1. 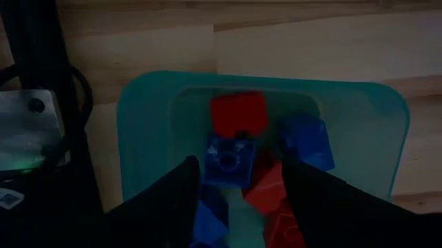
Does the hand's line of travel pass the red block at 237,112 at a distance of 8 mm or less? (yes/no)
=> no
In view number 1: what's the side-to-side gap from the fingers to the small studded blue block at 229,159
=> In the left-right direction, the small studded blue block at 229,159 is displaced from the claw by 6 mm to the left.
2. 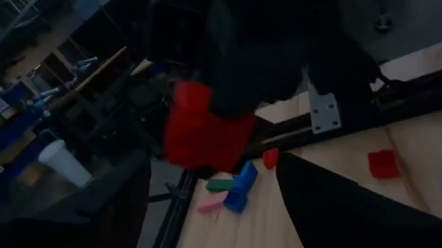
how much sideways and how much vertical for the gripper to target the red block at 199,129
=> To line the gripper up with the red block at 199,129, it should move 9 mm to the left and 15 mm up.
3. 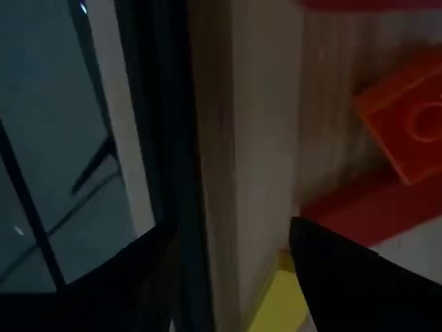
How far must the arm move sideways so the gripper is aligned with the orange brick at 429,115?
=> To be in line with the orange brick at 429,115, the fingertips should slide 58 mm to the right.
